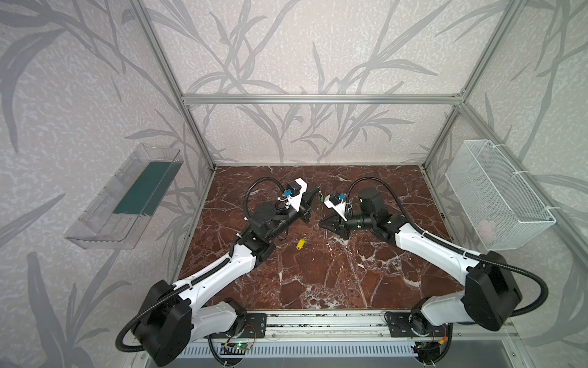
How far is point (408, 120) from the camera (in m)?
1.082
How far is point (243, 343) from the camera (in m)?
0.726
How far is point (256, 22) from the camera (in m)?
0.774
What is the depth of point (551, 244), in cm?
64.0
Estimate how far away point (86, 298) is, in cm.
57.9
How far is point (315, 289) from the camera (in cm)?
83.4
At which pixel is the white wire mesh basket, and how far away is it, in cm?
(502, 219), 77.1 cm
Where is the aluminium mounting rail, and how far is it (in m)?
(299, 326), 0.769 m
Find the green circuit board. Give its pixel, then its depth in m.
(241, 345), 0.718 m
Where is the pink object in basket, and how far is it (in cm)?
(487, 231), 74.5 cm
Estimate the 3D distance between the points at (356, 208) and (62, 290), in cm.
76.2
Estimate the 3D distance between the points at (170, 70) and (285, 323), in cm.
102.1
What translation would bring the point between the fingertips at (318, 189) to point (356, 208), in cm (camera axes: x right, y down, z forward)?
11.7, 6.1, 0.0
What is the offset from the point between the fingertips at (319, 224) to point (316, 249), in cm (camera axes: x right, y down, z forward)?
-0.4, 13.2, 16.4
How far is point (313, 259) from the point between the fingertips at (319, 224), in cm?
21.6
